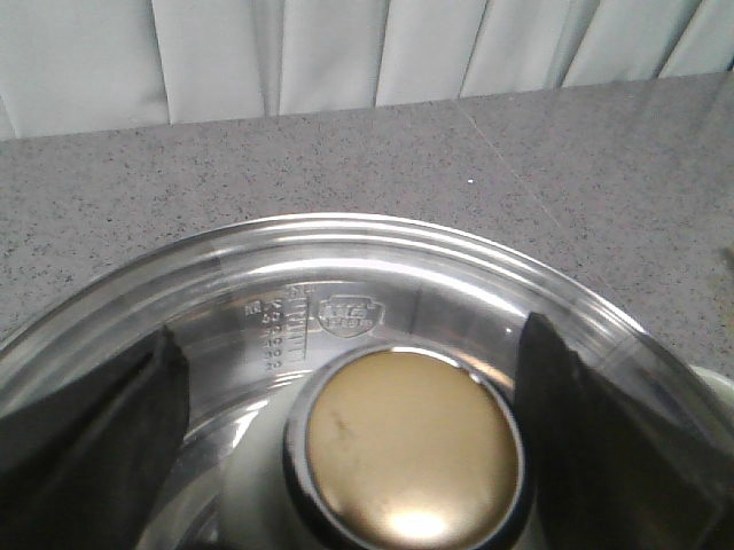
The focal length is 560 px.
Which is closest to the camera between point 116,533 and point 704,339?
point 116,533
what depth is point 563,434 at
about 3.7 in
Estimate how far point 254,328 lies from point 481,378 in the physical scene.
about 5.0 in
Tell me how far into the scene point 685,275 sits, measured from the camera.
about 16.7 in
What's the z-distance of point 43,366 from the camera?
about 6.5 in
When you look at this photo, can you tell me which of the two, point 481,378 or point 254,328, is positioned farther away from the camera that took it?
point 254,328
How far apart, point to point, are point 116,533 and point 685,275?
about 17.3 in
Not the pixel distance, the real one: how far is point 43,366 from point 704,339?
about 15.3 in
